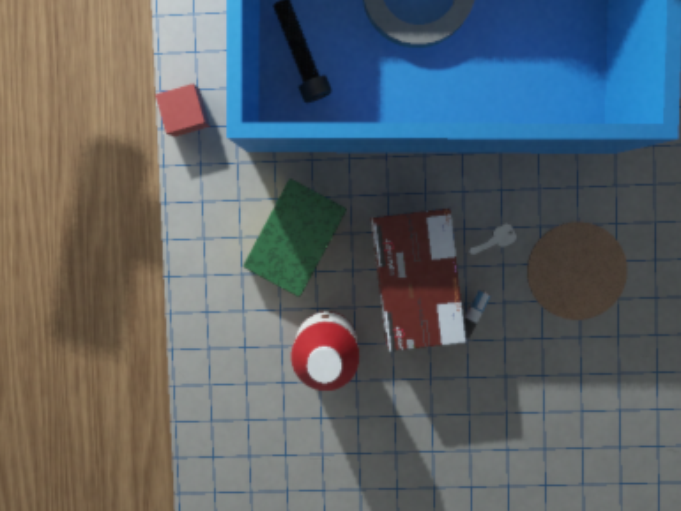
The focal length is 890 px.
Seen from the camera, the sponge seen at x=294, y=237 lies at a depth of 89.8 cm.
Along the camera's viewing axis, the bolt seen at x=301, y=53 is 90.0 cm out.
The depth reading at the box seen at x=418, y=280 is 86.1 cm.
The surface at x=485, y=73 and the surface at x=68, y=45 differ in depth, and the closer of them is the surface at x=485, y=73.
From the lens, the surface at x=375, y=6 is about 89.8 cm away.
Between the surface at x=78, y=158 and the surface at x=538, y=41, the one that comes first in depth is the surface at x=538, y=41.
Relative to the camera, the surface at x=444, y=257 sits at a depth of 86.1 cm.
